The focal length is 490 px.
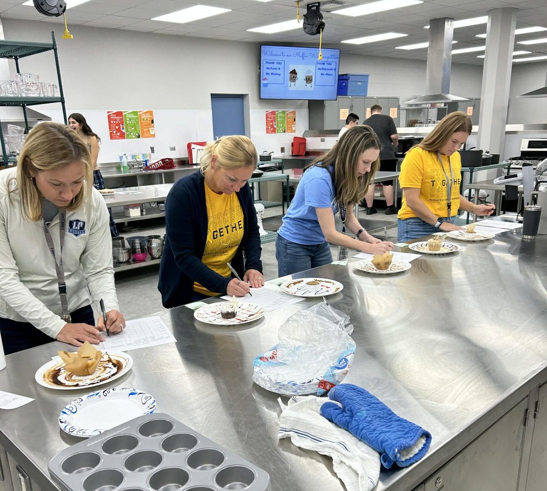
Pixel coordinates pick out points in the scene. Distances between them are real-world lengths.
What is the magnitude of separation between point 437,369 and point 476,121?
12.0 m

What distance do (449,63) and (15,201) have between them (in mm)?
7117

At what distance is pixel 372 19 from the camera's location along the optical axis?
7336 mm

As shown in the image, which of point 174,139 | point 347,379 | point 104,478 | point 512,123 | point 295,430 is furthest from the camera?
point 512,123

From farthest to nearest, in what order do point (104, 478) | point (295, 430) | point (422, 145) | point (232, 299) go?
point (422, 145), point (232, 299), point (295, 430), point (104, 478)

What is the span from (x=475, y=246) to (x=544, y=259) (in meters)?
0.36

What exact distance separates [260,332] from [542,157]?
6516 millimetres

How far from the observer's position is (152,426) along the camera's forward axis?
0.98m

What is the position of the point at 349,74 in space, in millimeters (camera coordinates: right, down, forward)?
(1547, -3477, 9875)

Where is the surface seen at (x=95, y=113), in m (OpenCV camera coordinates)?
(-2.64, -1.95, 7.19)

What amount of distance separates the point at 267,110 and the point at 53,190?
8148 mm

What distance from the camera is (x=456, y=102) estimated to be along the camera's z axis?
9141 mm

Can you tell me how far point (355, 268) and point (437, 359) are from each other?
36.5 inches

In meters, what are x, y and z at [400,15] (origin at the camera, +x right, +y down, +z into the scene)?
(1.85, -3.34, 7.05)

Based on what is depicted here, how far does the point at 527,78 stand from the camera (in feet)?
43.4

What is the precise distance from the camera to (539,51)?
11.0m

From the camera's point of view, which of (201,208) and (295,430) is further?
(201,208)

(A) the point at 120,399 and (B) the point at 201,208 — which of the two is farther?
(B) the point at 201,208

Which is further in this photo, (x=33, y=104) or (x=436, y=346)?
(x=33, y=104)

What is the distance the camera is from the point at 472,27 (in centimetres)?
814

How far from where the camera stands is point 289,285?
1961mm

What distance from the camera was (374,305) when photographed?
70.1 inches

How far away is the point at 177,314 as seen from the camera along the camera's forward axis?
172 centimetres
